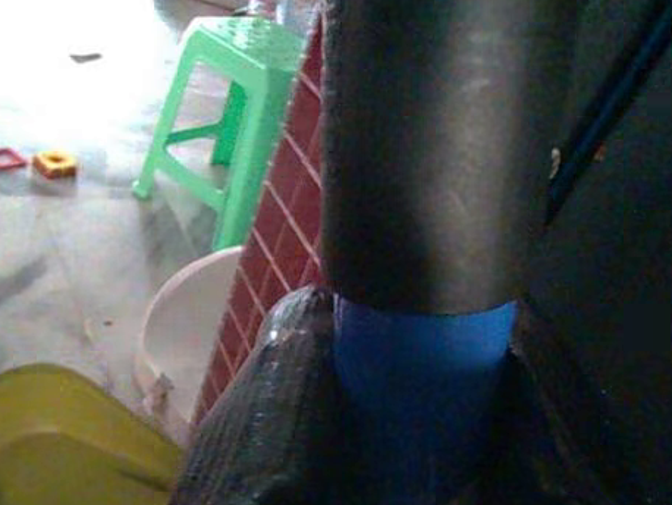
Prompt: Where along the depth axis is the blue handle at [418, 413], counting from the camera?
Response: 7 cm

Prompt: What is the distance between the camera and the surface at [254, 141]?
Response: 122 cm

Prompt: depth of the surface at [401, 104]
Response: 6 cm

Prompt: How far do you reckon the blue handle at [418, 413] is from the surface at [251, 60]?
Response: 121 cm

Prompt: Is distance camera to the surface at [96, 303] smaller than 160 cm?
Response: Yes

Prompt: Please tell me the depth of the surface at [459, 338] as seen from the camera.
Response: 6 cm

